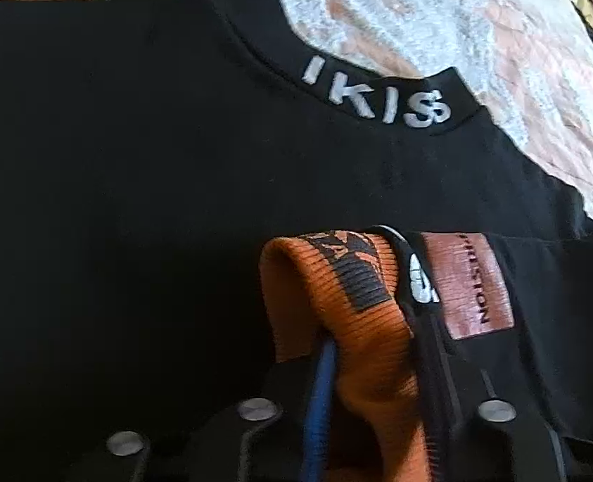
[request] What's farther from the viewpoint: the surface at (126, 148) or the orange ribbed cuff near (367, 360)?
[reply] The surface at (126, 148)
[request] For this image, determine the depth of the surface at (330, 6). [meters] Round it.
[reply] Roughly 0.22m
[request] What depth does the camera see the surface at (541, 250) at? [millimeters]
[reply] Roughly 210mm
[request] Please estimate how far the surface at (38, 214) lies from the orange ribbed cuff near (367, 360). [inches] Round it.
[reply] Roughly 4in
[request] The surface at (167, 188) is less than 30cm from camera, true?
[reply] Yes
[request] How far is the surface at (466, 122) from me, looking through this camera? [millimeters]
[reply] Roughly 216mm
